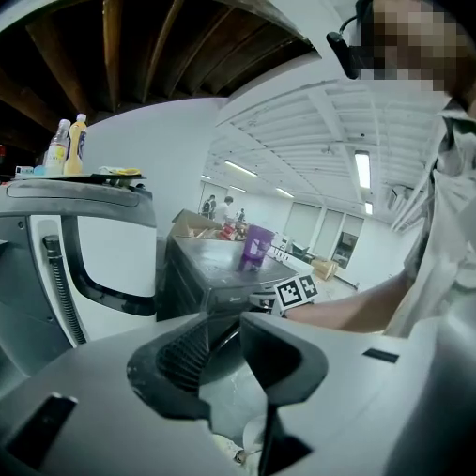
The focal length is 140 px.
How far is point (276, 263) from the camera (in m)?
0.85
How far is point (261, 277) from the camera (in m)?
0.59
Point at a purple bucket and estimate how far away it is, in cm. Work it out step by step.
Position in the image: (258, 240)
Opposite edges: (246, 239), (269, 248)
Size in pixels = √((269 - 246)² + (248 - 239)²) = 25 px
Real size ≈ 14.2 cm
Distance from the camera = focal length × real size / size in pixels = 140 × 14.2 / 25 = 79.5 cm
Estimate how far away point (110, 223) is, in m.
0.31
